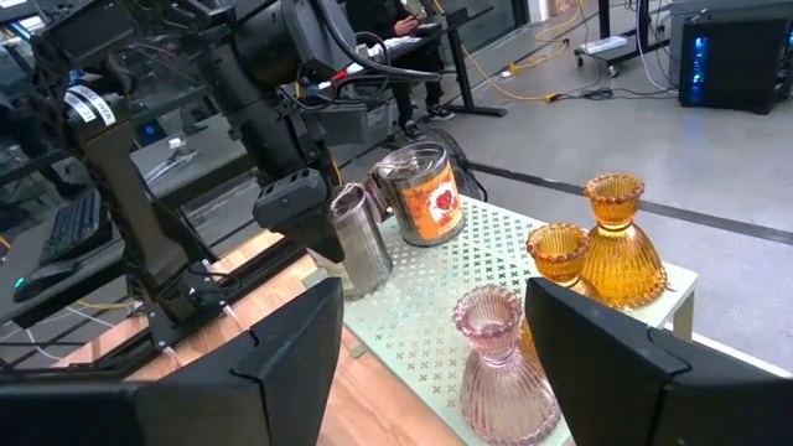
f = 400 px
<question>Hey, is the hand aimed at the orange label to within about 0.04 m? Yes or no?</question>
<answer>no</answer>
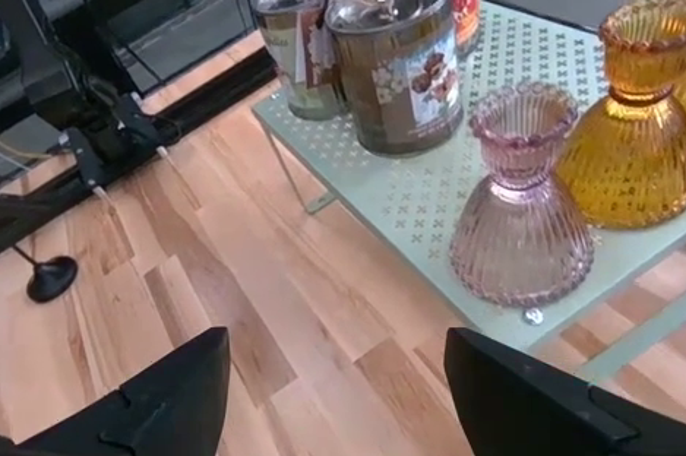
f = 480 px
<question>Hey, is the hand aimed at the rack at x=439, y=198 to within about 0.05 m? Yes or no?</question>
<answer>no</answer>
